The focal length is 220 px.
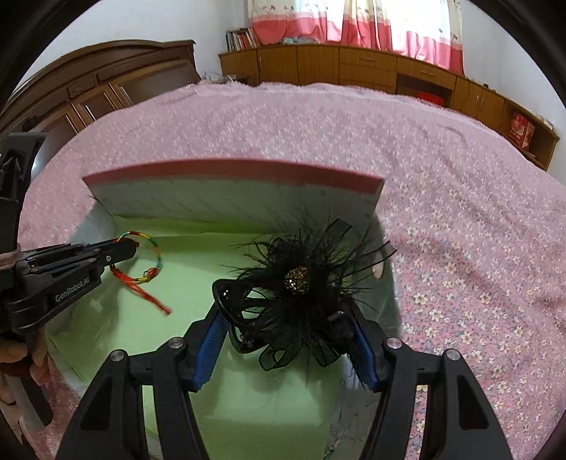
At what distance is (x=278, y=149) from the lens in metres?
0.274

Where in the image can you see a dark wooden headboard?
(105, 78)

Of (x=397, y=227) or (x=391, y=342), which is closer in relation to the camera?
(x=391, y=342)

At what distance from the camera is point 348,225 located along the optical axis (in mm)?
130

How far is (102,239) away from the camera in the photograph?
18.6 centimetres

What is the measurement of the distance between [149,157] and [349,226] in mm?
375

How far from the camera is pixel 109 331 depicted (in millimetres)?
131

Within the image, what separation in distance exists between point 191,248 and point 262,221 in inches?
2.83

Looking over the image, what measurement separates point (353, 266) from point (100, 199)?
25.2 cm

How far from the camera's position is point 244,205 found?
141 mm

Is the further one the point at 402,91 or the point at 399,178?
the point at 402,91

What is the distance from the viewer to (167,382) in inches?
2.01

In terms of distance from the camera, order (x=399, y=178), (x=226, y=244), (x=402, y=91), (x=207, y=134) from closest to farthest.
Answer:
(x=226, y=244) < (x=399, y=178) < (x=207, y=134) < (x=402, y=91)

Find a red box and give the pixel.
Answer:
[520, 127]

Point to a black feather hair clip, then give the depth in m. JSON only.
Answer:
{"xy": [297, 279], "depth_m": 0.107}

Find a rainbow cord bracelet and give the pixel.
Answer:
(153, 247)

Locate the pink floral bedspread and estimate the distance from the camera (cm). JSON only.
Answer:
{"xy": [460, 212], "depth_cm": 18.0}

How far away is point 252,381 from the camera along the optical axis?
115 mm

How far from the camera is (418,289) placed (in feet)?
0.474

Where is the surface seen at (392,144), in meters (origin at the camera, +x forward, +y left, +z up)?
(0.259, -0.156, 0.145)

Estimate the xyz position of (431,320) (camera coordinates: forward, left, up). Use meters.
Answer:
(0.125, -0.108, -0.054)

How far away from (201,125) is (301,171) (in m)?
0.365
